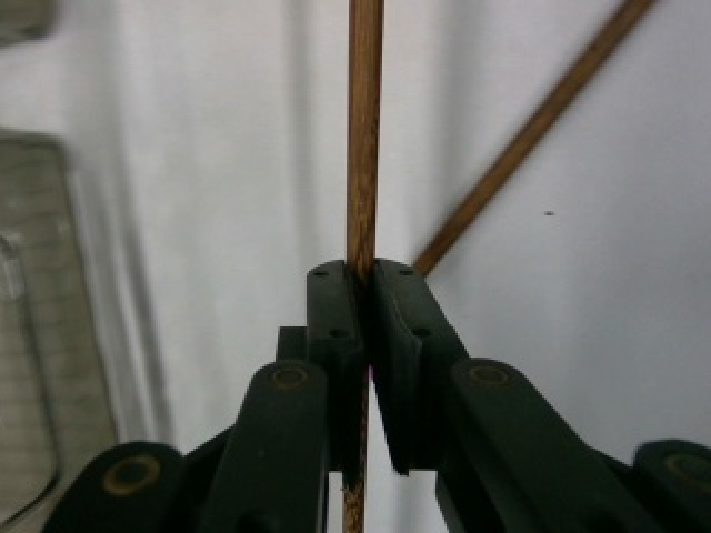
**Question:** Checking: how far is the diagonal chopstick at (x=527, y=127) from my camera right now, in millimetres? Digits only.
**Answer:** 135

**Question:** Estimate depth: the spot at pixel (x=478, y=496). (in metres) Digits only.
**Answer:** 0.064

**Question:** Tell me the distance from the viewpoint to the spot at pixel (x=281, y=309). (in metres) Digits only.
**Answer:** 0.160

